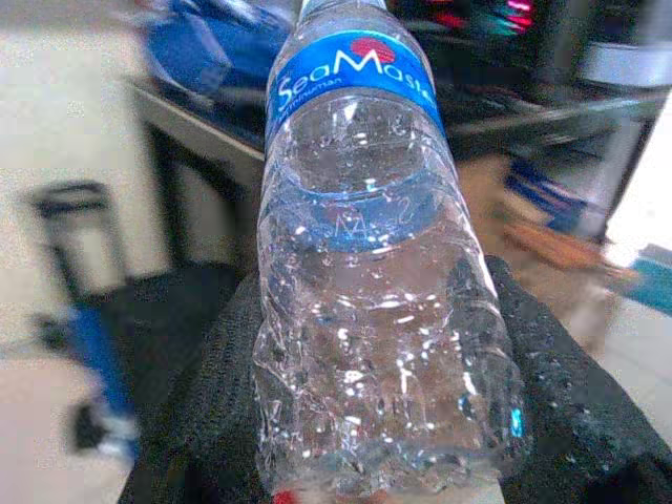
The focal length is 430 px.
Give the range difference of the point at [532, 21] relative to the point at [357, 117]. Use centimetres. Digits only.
72.8
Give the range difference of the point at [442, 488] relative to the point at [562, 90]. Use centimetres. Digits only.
-82.9
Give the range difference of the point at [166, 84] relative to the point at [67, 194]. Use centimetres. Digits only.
-16.5
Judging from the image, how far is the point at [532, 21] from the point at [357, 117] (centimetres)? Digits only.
91.8
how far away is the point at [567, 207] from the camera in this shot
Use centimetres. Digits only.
96.6
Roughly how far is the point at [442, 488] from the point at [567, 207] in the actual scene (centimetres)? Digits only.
104.2
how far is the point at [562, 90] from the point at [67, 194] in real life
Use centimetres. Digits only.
112.3
